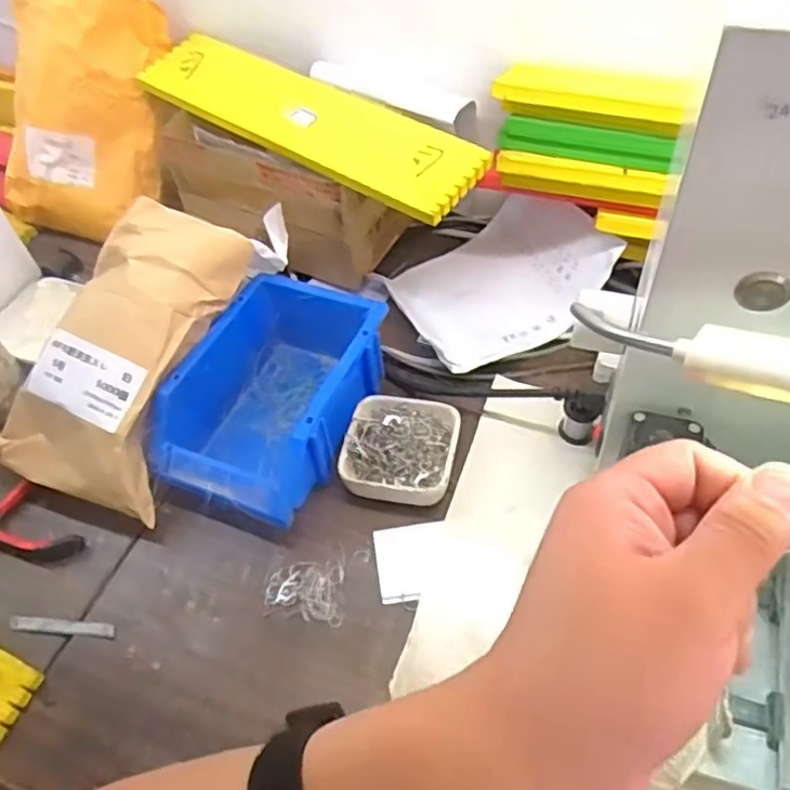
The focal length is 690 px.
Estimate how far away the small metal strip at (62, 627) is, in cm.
47.1
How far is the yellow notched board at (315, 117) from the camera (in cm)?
59.3
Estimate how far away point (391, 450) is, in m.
0.51
